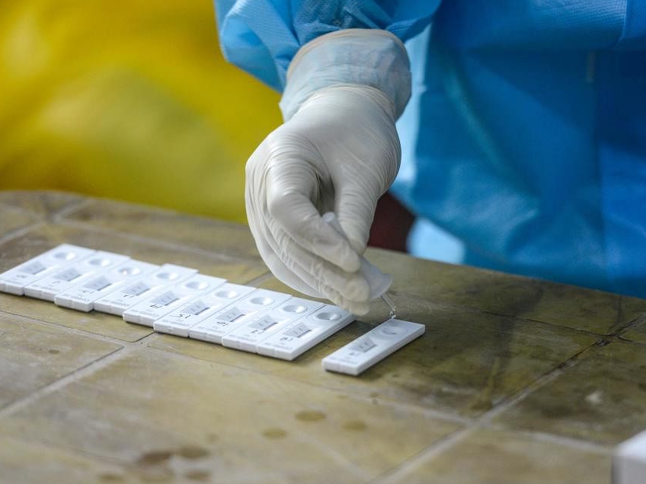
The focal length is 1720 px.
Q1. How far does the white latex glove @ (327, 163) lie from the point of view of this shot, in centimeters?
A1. Approx. 97.0 cm.

